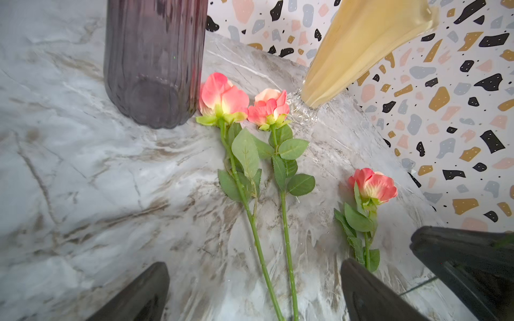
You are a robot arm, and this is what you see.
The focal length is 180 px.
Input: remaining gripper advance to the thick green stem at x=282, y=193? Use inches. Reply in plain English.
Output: Counting only the direction the gripper points, the thick green stem at x=282, y=193 is ahead of the jaw tips by 6.0 inches.
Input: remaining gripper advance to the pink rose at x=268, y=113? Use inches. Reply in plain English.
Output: Counting only the direction the gripper points, the pink rose at x=268, y=113 is ahead of the jaw tips by 9.5 inches.
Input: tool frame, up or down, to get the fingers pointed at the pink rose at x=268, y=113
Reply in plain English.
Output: For pointing at the pink rose at x=268, y=113, the required vertical shift in the gripper's frame is up.
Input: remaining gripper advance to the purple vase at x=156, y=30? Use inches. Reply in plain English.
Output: Counting only the direction the gripper points, the purple vase at x=156, y=30 is ahead of the jaw tips by 4.8 inches.
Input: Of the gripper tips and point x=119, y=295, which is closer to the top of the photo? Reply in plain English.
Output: The gripper tips are nearer the top of the photo than point x=119, y=295.
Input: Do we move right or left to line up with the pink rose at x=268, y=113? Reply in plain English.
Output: To center on the pink rose at x=268, y=113, the arm must translate right.
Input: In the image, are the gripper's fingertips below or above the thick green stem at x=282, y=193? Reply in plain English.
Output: The gripper's fingertips appear below the thick green stem at x=282, y=193 in the image.
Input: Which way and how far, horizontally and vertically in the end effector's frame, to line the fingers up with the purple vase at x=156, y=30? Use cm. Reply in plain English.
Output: The alignment correction needed for the purple vase at x=156, y=30 in the tool frame is 8.2 centimetres to the left and 11.5 centimetres up.
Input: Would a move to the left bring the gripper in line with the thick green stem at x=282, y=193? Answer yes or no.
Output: no
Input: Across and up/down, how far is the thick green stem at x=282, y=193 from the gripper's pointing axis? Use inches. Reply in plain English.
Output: The alignment correction needed for the thick green stem at x=282, y=193 in the gripper frame is 1.6 inches to the right and 2.3 inches down.
